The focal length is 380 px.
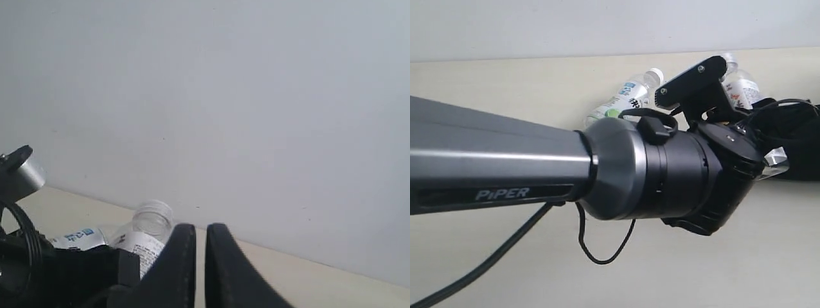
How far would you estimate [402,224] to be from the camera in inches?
26.61

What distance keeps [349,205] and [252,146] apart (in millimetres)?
201

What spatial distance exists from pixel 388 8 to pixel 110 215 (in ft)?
1.981

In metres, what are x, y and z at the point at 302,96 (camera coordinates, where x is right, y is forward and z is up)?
(0.167, 0.649, 0.099)

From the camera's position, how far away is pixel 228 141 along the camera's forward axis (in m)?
0.702

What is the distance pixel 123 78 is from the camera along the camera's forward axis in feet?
2.328

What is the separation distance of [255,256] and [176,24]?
1.460 ft

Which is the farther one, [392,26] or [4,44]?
[4,44]

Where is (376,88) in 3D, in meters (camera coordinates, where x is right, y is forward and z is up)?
(0.279, 0.619, 0.107)

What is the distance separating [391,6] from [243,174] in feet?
1.196

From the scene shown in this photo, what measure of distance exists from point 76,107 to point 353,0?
53.5 centimetres

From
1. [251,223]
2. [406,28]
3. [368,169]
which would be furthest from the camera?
[251,223]

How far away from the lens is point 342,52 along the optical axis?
615mm

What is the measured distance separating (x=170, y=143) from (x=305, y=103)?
0.857ft

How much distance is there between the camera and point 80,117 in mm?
754

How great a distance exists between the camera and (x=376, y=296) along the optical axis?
0.661 m

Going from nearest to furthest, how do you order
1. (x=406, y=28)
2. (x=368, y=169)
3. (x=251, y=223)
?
(x=406, y=28) → (x=368, y=169) → (x=251, y=223)

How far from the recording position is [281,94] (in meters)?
0.655

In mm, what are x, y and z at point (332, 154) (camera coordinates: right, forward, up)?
(224, 666, 0)

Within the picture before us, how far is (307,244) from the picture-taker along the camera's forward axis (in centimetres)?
72.6

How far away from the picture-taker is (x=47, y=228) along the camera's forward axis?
0.659 m
